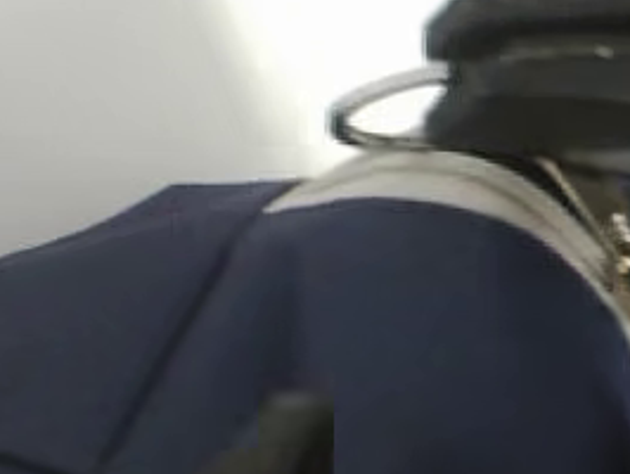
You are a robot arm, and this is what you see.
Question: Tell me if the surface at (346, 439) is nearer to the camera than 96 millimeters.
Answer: no

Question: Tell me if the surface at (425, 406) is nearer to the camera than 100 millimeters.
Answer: no

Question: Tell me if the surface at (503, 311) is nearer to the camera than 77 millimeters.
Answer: no

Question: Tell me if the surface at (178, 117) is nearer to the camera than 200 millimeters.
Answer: no

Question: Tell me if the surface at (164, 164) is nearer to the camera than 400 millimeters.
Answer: yes

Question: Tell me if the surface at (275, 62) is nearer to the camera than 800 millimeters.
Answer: yes

